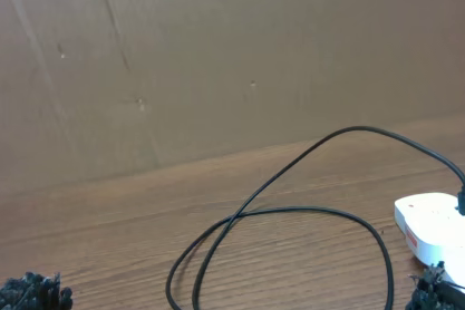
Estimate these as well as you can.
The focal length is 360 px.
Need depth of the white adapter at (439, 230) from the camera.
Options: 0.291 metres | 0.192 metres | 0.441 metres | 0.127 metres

0.291 metres

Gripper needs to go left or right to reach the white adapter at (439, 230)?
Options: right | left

right

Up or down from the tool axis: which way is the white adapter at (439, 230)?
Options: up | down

down

